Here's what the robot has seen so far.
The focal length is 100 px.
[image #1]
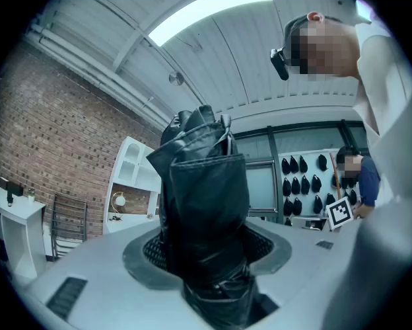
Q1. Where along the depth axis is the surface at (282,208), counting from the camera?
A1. 4.0 ft from the camera.

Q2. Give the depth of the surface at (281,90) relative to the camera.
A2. 4.2 ft or so.

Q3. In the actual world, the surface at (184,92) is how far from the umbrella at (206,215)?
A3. Straight line: 7.0 ft.

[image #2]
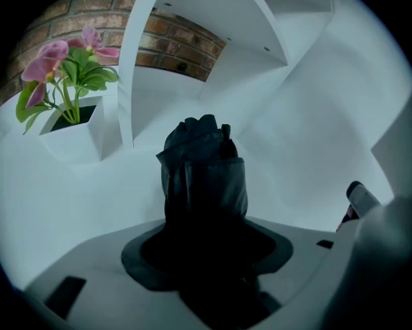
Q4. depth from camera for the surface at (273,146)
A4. The camera is 1.2 ft from the surface at (273,146).

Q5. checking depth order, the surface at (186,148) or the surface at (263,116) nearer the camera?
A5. That would be the surface at (186,148).

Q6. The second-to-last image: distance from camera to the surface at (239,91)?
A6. Maybe 4.9 ft.

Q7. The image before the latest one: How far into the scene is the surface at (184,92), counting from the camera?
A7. Somewhere near 5.3 ft.

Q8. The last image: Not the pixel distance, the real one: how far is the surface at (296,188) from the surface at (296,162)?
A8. Close to 0.4 ft.

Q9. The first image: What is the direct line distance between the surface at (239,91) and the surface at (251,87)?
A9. Close to 0.7 ft.

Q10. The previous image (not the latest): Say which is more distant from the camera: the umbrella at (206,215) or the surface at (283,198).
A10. The surface at (283,198), I'd say.

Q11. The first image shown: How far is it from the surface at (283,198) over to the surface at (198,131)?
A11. Roughly 6.1 ft.

